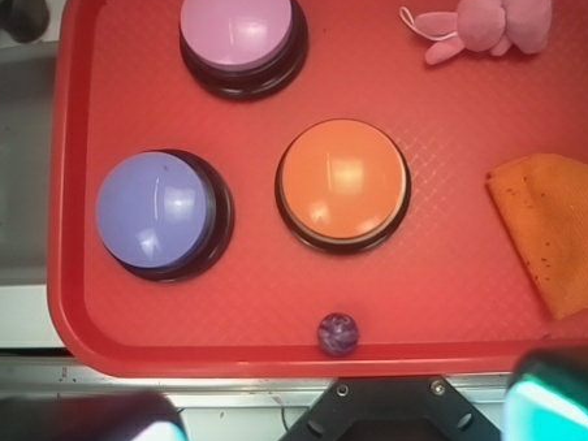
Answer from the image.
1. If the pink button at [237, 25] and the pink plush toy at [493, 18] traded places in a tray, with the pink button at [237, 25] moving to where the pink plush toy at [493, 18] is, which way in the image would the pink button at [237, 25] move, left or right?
right
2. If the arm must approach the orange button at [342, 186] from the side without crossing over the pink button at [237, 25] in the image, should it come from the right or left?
right
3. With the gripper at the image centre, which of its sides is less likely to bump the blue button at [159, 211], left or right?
right
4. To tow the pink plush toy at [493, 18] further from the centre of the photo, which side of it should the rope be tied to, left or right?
right
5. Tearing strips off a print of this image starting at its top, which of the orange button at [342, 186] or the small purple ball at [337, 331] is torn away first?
the orange button
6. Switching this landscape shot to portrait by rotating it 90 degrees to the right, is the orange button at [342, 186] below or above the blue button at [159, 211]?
below
